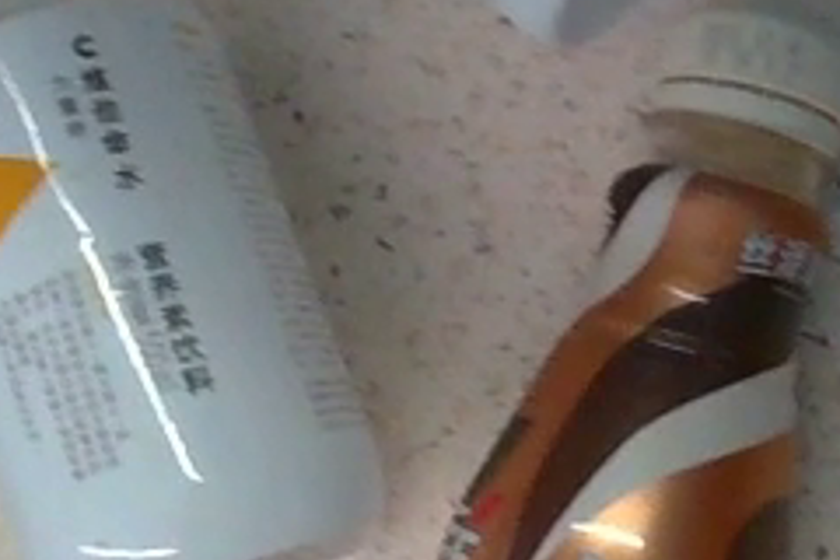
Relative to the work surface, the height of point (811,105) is 21mm.
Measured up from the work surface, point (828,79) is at 19mm.
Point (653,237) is 36mm above the work surface.
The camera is 244mm above the work surface.
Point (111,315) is 64mm above the work surface.
